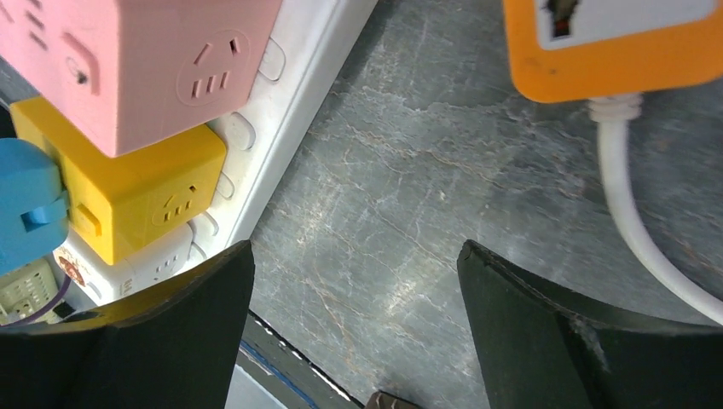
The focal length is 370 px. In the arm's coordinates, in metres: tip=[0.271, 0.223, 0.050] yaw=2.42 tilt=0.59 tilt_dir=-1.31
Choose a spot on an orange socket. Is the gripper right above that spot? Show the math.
Orange socket: pixel (614, 34)
Going straight down, the gripper lands at: (400, 196)
Offset right in the picture ≈ 0.064 m
Offset up in the picture ≈ 0.083 m
Picture right, in the arm's axes = (cos(yaw), sin(yaw)) = (cos(2.42), sin(2.42)) = (-0.751, 0.661)
Picture up, in the arm's axes = (-sin(yaw), cos(yaw)) = (-0.661, -0.751)
Move = offset right × picture right + offset up × picture up = 0.064 × (-0.751, 0.661) + 0.083 × (-0.661, -0.751) = (-0.103, -0.020) m
New position = tip + move = (0.271, 0.223) + (-0.103, -0.020) = (0.168, 0.203) m
Length of the move = √((-0.103)² + (-0.020)²) = 0.105 m
Lined up (within 0.02 m)? 0.105 ≥ 0.02, so no
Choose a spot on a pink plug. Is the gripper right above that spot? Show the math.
Pink plug: pixel (153, 60)
Going straight down, the gripper lands at: (400, 196)
Offset right in the picture ≈ -0.042 m
Offset up in the picture ≈ 0.075 m
Picture right, in the arm's axes = (cos(yaw), sin(yaw)) = (cos(2.42), sin(2.42)) = (-0.751, 0.661)
Picture up, in the arm's axes = (-sin(yaw), cos(yaw)) = (-0.661, -0.751)
Move = offset right × picture right + offset up × picture up = -0.042 × (-0.751, 0.661) + 0.075 × (-0.661, -0.751) = (-0.018, -0.084) m
New position = tip + move = (0.271, 0.223) + (-0.018, -0.084) = (0.253, 0.139) m
Length of the move = √((-0.018)² + (-0.084)²) = 0.086 m
Lined up (within 0.02 m)? 0.086 ≥ 0.02, so no
